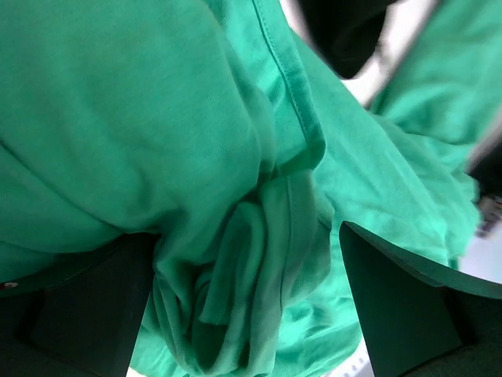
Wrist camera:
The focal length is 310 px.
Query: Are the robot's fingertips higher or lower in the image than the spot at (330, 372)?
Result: higher
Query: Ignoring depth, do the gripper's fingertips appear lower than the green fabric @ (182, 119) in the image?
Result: yes
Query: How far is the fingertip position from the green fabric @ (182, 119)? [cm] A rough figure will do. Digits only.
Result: 7
